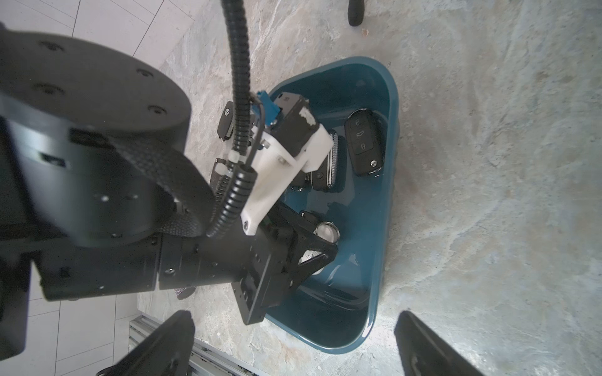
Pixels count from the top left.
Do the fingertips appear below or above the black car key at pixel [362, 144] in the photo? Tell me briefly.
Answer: In the photo, the fingertips are below the black car key at pixel [362, 144].
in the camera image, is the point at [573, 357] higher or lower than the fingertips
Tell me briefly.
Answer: In the camera image, the point at [573, 357] appears lower than the fingertips.
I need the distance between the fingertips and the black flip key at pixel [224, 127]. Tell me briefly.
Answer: My estimate: 378 millimetres.
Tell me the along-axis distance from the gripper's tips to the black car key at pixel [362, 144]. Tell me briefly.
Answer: Something like 161 millimetres.
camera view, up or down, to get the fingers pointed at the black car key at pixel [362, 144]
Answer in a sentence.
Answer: I'd say up.
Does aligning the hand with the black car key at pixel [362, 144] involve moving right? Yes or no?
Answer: Yes.
